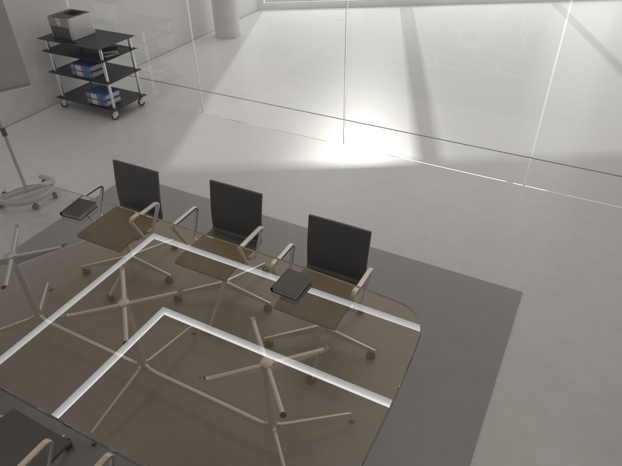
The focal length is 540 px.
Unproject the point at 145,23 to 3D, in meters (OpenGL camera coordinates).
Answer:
(-1.90, 2.41, -6.19)

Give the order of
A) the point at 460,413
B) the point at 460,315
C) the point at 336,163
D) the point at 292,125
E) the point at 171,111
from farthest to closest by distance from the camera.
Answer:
the point at 171,111 > the point at 292,125 > the point at 336,163 > the point at 460,315 > the point at 460,413

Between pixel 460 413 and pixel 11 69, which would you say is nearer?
pixel 460 413

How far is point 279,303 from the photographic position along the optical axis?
2.87 metres

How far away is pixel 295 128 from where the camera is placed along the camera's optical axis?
6007 millimetres

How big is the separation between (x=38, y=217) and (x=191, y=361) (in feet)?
5.68

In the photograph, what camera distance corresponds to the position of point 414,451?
2.95m

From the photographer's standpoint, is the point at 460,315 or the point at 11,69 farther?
the point at 11,69

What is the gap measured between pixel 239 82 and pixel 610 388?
4.62 m

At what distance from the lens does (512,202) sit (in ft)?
16.0

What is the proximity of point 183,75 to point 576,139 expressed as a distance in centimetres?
429

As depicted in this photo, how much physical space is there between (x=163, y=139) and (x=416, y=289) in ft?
11.4

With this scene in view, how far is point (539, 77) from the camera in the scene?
4517 mm

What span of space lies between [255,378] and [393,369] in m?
0.64

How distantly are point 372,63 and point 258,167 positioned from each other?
59.3 inches

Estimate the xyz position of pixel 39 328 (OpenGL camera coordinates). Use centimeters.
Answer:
(-139, -49, -275)

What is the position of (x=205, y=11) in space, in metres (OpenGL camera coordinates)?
(-1.12, 2.36, -5.71)

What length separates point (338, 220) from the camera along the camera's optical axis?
4708 mm

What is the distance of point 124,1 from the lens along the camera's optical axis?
6.16m

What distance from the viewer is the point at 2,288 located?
9.85 feet

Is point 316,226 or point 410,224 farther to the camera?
point 410,224

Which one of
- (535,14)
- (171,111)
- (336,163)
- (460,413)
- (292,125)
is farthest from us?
(171,111)

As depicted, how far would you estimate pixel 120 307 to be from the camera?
2.86m
